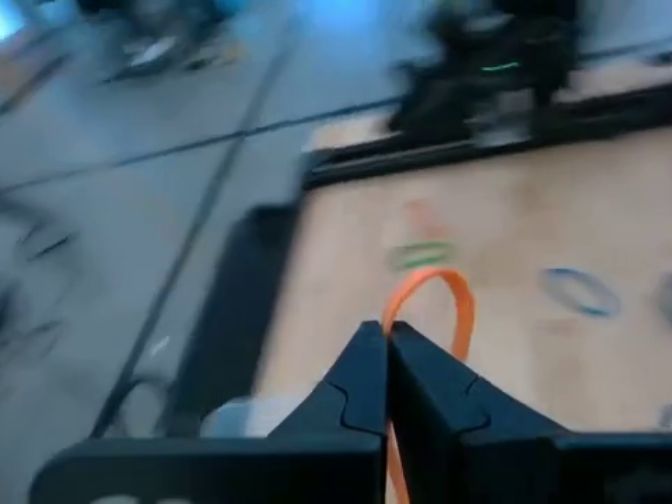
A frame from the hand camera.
How far is the spot at (252, 112) to the spot at (28, 59), in cm?

319 centimeters

The spot at (252, 112) is how far from the camera, in cm?

274 centimeters

Could you check which is nearer to the camera, the spot at (189, 268) or the spot at (592, 130)?

the spot at (592, 130)

Range to the spot at (3, 378), in cm?

191 centimeters

Which of the spot at (315, 210) and the spot at (129, 293) is the camera farther from?

the spot at (129, 293)

What's the depth of the spot at (28, 59) in this frame, in cm?

442 centimeters

How much distance lies between the spot at (315, 210) and the spot at (189, 268), point to point, in cm?

145 centimeters

Kindly provide the distance between the spot at (592, 130) and the spot at (129, 293). [cm]

192 centimeters

